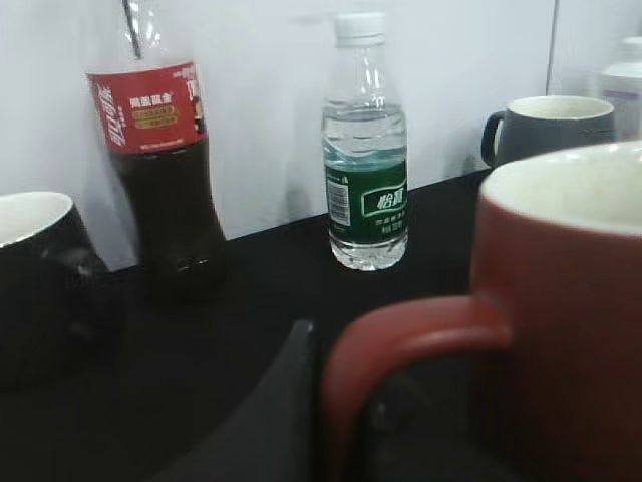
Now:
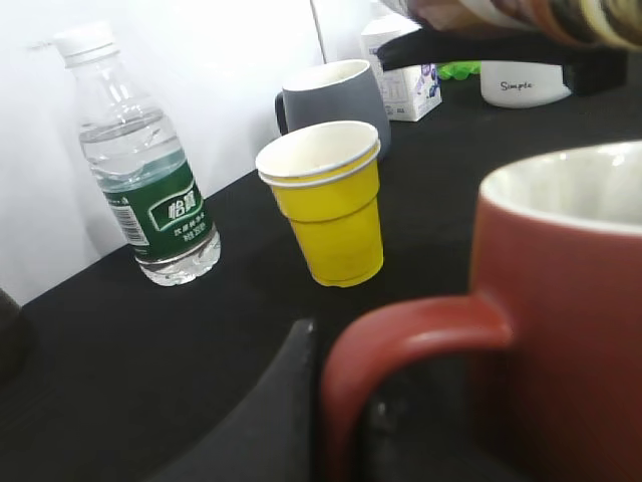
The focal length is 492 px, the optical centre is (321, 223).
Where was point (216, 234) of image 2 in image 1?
[406, 235]
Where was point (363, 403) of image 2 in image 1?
on the gripper
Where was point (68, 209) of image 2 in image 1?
[279, 171]
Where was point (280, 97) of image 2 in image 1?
[497, 118]
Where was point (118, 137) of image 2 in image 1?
[359, 120]
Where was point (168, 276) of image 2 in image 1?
[352, 259]
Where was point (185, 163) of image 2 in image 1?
[404, 160]
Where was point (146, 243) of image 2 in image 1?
[348, 224]
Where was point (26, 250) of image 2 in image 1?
[237, 197]
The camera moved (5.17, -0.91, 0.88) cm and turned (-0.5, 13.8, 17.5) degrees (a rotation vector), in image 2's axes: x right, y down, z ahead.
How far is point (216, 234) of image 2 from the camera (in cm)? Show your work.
Same point in image 1: (406, 235)
Lens distortion: small
Without the rotation = (406, 235) rotated by (0.5, -13.8, -17.5) degrees = (287, 223)
Parallax in x = 287 - 216 = 71 px
Pixels from centre = 287 - 321 = -34 px
Depth = (focal length * move right - pixels from centre * move ahead) / parallax = (492 * 5.17 - (-34) * 0.88) / 71 = (2543.64 - (-29.92)) / 71 = 2573.56 / 71 = 36.2 cm
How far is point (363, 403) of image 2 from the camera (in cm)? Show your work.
Same point in image 1: it moves with the camera, so can't triangulate
Depth by eye ≈ 7.9 cm
